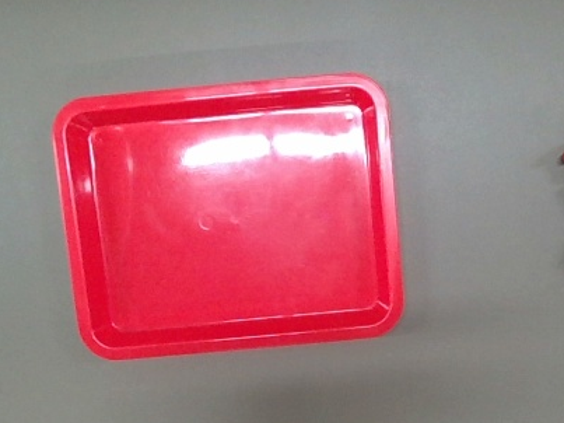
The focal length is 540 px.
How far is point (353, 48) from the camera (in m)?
0.555
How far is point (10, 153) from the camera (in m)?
0.561
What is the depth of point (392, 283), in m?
0.549
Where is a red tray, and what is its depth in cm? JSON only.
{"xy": [230, 210], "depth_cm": 56.8}
